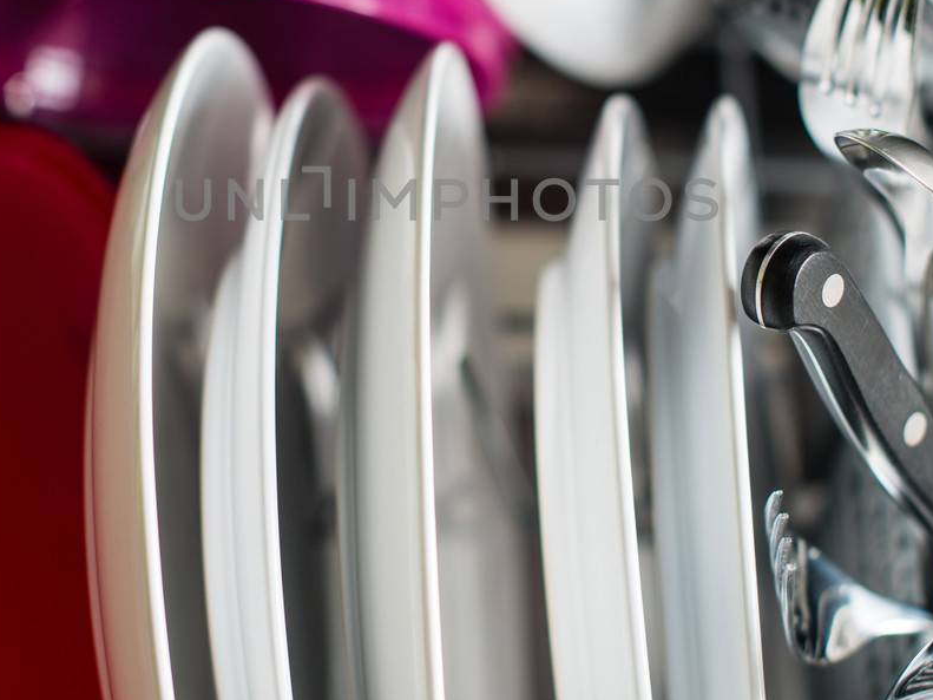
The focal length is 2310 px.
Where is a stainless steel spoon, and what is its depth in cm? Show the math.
Position in the image: (911, 209)
Endpoints: (884, 130), (926, 368)
Size in the image = sqrt((926 - 884)^2 + (368 - 130)^2) = 242 px
Actual size ≈ 5.5 cm
Depth = focal length * actual size / size in the image = 2310 * 5.5 / 242 = 52.5 cm
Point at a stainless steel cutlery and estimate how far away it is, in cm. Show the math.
Position in the image: (829, 599)
Endpoints: (767, 543), (920, 636)
Size in the image = sqrt((920 - 767)^2 + (636 - 543)^2) = 179 px
Actual size ≈ 4.0 cm
Depth = focal length * actual size / size in the image = 2310 * 4.0 / 179 = 51.6 cm
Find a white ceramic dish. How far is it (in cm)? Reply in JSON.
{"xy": [171, 558], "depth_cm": 57.1}
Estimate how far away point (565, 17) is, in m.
0.658
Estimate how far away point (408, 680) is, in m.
0.508
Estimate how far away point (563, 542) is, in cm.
53.7
